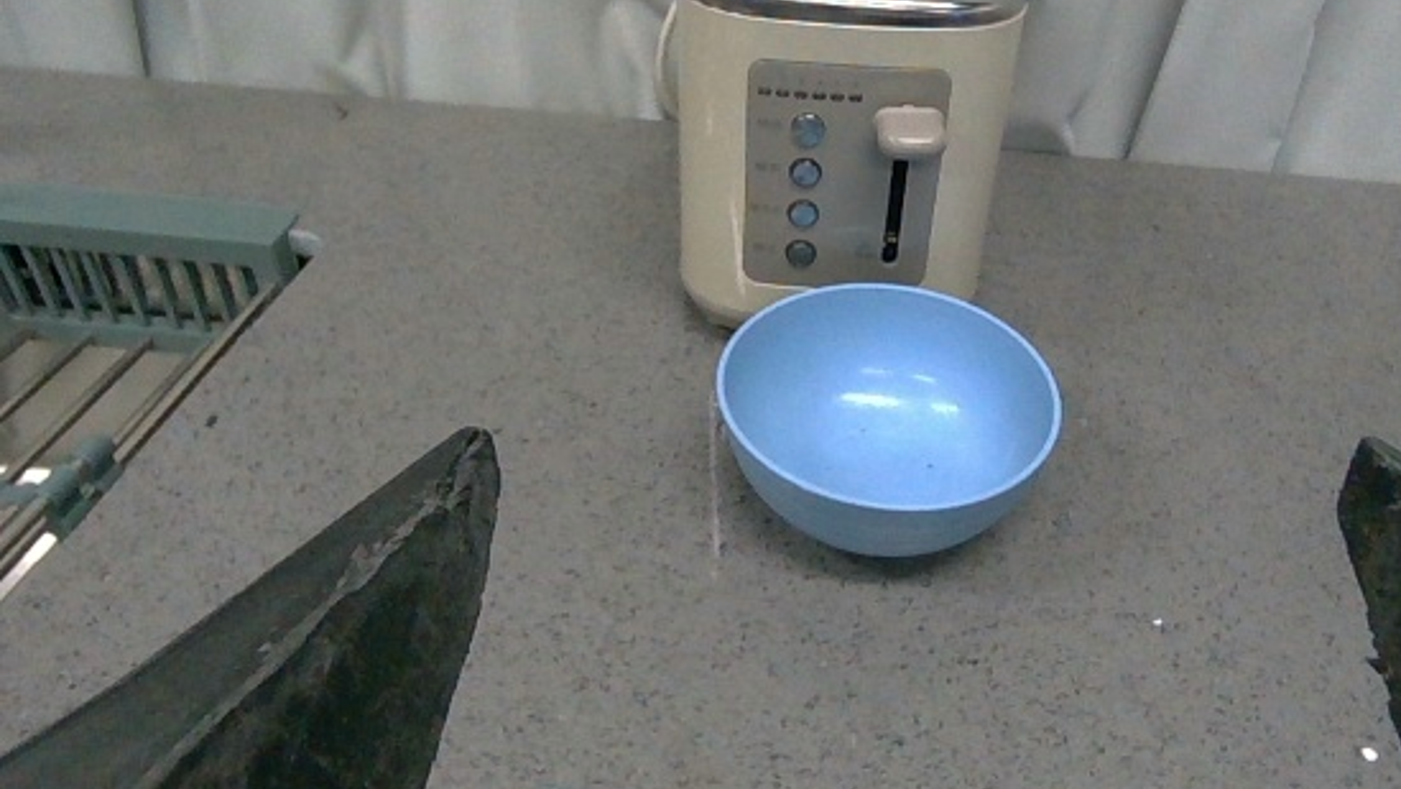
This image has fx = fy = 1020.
> To get to the dish rack at pixel <128, 292>, what vertical direction in the photo does the blue bowl at pixel <894, 417> need to move in?
Up.
> In the picture, is the dish rack at pixel <128, 292> further left or further right than the blue bowl at pixel <894, 417>?
Left.
> Is the 0.067 m finger gap wide enough to fit the blue bowl at pixel <894, 417>?
No.
